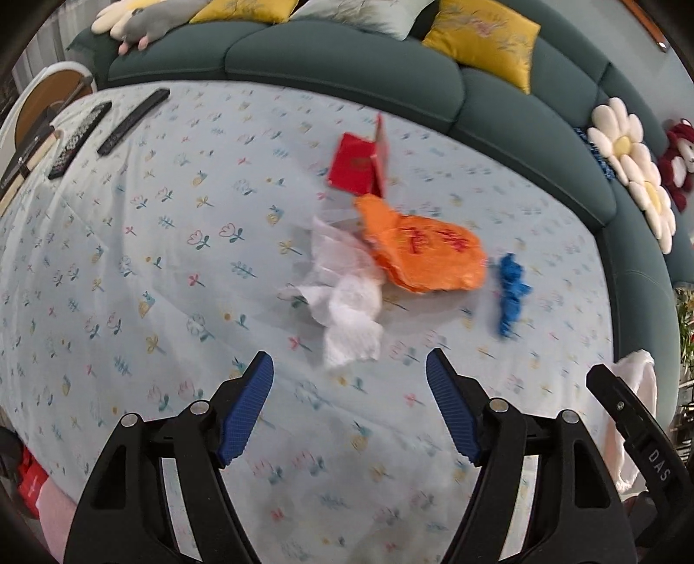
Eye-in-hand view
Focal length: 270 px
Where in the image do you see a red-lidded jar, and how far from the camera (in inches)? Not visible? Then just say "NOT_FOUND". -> NOT_FOUND
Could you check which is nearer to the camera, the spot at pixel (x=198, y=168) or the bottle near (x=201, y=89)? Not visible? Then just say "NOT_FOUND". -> NOT_FOUND
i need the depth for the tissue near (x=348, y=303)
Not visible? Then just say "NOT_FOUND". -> 7.3 inches.
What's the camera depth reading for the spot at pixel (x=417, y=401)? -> 7.4 inches.
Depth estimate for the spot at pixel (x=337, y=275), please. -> 7.7 inches.
